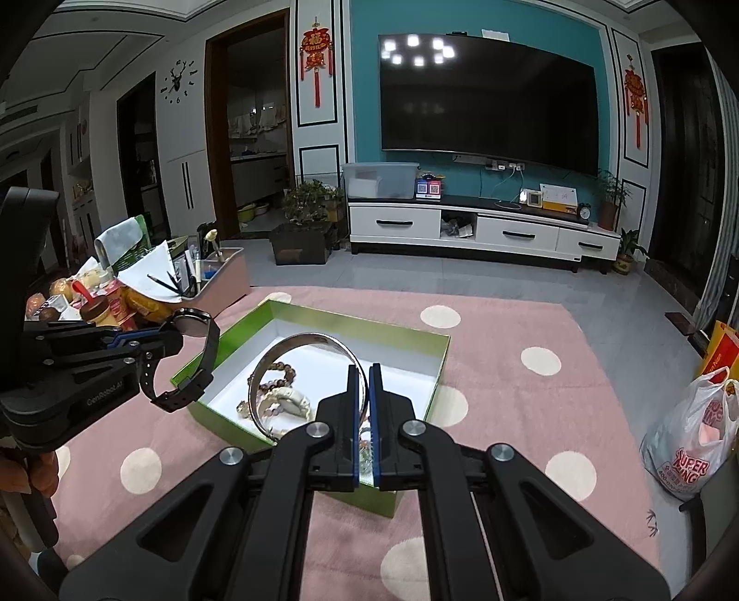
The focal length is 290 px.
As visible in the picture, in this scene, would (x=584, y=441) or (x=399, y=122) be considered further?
(x=399, y=122)

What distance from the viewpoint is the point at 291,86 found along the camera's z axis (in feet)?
5.561

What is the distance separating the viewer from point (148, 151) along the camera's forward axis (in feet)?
9.147

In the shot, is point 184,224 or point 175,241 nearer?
point 175,241

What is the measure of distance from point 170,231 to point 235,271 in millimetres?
2972

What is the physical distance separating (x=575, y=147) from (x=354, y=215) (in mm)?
1763

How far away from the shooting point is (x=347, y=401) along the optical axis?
0.097 meters

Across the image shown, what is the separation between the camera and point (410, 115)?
1.661 meters

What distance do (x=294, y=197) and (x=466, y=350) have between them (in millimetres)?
1818

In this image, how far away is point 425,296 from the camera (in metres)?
0.560

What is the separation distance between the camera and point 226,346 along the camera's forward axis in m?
0.352

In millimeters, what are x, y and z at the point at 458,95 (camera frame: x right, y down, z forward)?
(644, -1413, 1510)

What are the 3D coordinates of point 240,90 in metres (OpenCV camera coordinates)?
(-1.846, -3.097, 3.064)

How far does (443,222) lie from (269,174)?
267.1 centimetres

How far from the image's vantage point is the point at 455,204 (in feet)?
5.547

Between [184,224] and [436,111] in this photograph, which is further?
[184,224]

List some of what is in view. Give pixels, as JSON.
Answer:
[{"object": "silver bangle", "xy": [306, 338]}]

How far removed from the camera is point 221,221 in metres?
2.485
